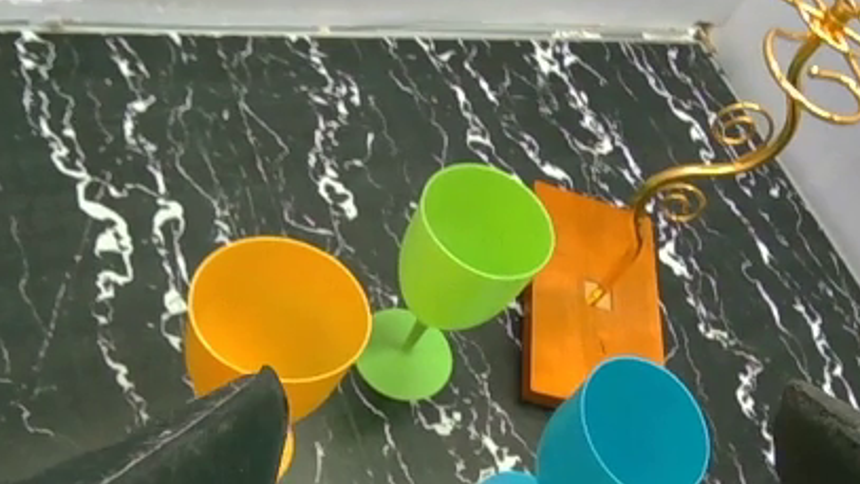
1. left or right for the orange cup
left
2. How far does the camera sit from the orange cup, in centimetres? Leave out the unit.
44.0
